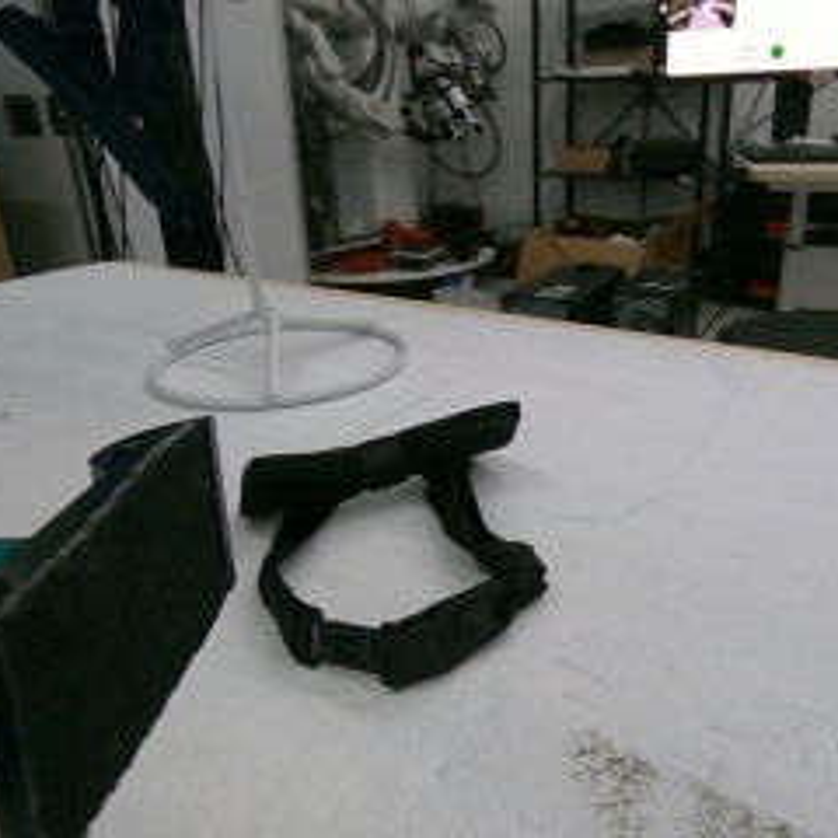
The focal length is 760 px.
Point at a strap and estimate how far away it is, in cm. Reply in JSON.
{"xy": [417, 647], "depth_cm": 18.4}
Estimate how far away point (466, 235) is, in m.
3.33
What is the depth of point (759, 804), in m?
0.15
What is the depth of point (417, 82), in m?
3.07
